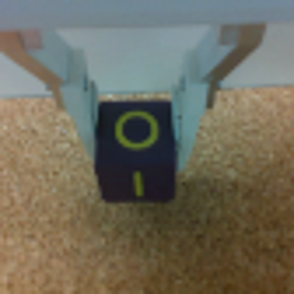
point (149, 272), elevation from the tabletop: 0.0 centimeters
